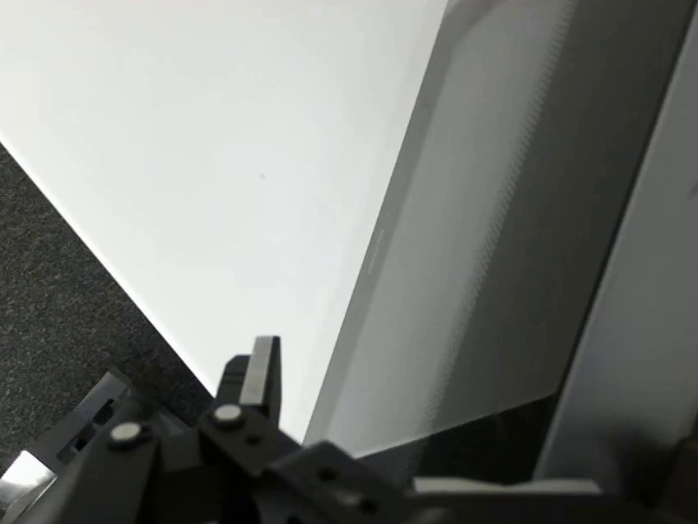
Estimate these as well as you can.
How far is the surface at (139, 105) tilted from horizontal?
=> 0°
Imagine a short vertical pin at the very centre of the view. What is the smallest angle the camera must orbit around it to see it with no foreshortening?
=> 81°
